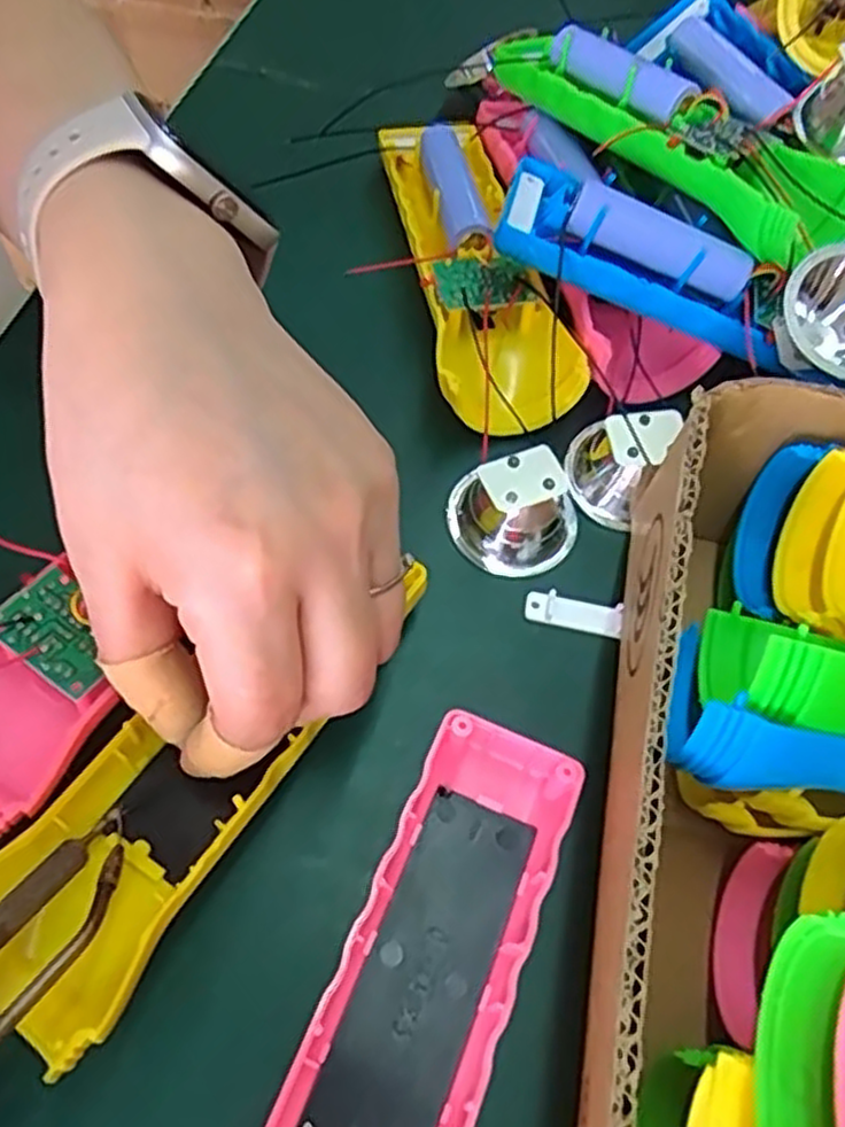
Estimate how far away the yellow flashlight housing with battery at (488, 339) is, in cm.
32.2
